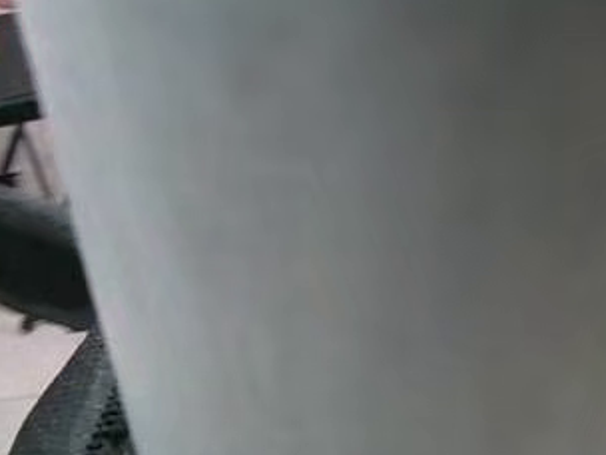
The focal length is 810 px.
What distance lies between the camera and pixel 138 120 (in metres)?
0.055

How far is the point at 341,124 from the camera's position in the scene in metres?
0.049

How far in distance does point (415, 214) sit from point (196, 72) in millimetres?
16

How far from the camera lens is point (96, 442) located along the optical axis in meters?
0.067

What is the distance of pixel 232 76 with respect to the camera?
0.049 metres

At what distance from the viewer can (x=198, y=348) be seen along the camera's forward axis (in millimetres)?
62

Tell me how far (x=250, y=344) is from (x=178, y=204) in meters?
0.011

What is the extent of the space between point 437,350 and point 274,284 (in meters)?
0.012

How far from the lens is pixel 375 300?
5.3cm

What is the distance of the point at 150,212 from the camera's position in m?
0.058

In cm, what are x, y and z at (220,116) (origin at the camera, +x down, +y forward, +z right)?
(-0.7, 5.1, -0.5)

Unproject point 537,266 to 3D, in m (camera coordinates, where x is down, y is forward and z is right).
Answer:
(0.002, 0.050, 0.014)

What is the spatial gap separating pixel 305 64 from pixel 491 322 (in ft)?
0.066

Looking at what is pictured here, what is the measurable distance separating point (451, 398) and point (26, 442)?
0.115ft

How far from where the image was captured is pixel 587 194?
0.159 ft

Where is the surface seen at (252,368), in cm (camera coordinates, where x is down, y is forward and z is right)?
(1.0, 6.0, -0.4)

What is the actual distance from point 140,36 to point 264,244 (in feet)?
0.051

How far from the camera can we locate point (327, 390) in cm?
5.8
